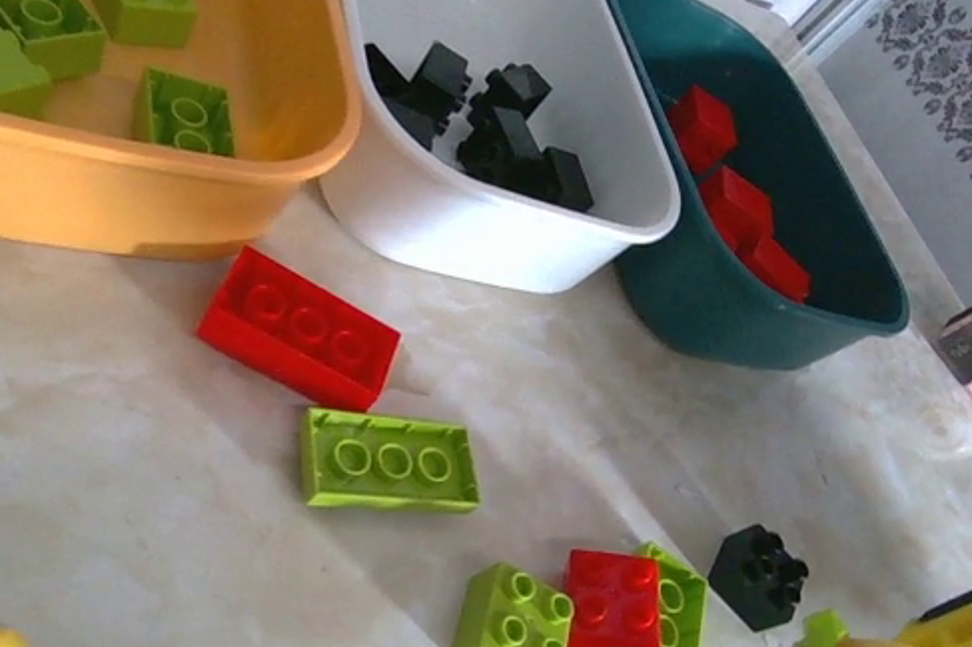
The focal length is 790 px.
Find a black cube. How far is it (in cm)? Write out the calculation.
Location: (759, 578)
Opposite edges: (730, 606), (785, 551)
Apparent size = sqrt((785 - 730)^2 + (606 - 551)^2) = 78 px
Actual size ≈ 3.3 cm
Depth = focal length * actual size / apparent size = 790 * 3.3 / 78 = 33.4 cm
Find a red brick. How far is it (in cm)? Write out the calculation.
Location: (613, 626)
Opposite edges: (571, 625), (661, 630)
Apparent size = sqrt((661 - 571)^2 + (630 - 625)^2) = 90 px
Actual size ≈ 3.1 cm
Depth = focal length * actual size / apparent size = 790 * 3.1 / 90 = 27.2 cm
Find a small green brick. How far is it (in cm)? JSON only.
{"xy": [515, 630], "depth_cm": 25.3}
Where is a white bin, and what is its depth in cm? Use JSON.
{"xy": [495, 234], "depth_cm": 31.1}
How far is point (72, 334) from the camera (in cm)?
24.9
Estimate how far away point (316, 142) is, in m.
0.274
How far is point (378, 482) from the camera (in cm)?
26.8
